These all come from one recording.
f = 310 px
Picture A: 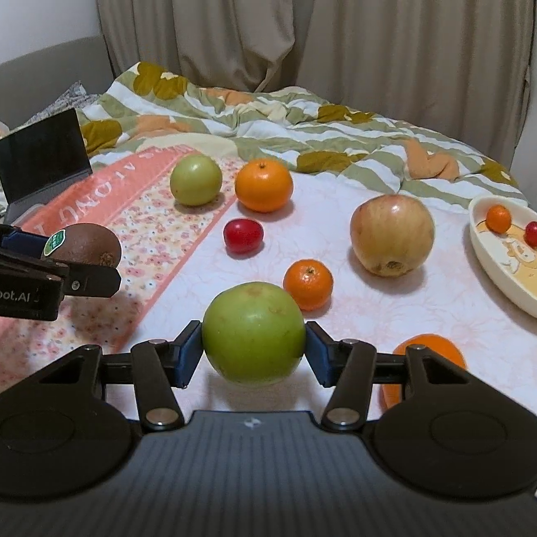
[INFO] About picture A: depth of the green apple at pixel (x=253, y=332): 12 centimeters
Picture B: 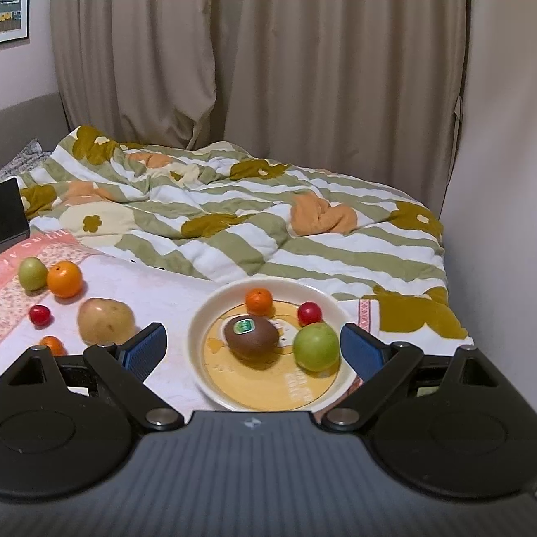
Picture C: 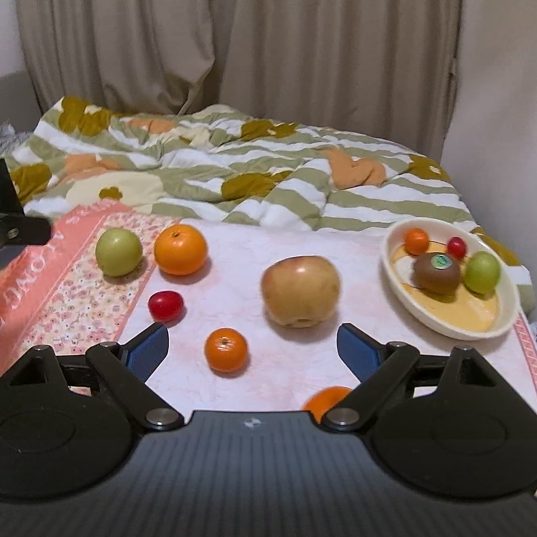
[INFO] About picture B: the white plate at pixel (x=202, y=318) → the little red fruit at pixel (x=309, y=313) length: 13 centimeters
